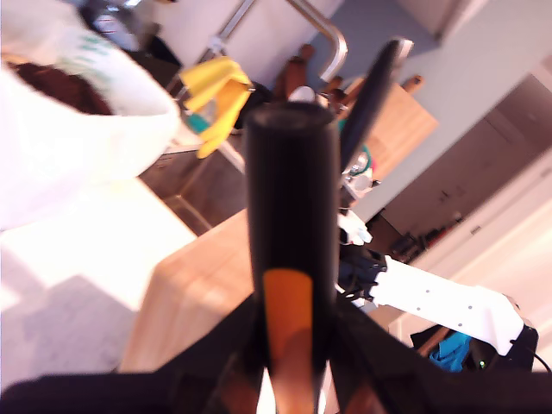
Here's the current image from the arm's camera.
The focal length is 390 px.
Using depth, how far is the surface at (434, 78) from the surface at (240, 256) in cm? Return JSON. -> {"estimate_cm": 129.3}
The surface at (74, 57) closer than 100 cm to the lens? Return JSON. -> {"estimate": true}
So which is further, the surface at (240, 256) or the surface at (434, 78)? Return JSON. -> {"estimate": "surface at (434, 78)"}
What distance is the surface at (409, 56) from the camera at in cm? Return JSON. -> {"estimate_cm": 127.5}
In this photo, does the surface at (30, 332) lie less than 22 cm from the point the shot was taken from? Return JSON. -> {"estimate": false}
Can you tell how far the surface at (54, 241) is from the camera in cm? Return JSON. -> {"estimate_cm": 44.7}
Find the distance between the surface at (54, 241) and the surface at (409, 56). Answer in cm. Return JSON. -> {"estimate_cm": 119.4}
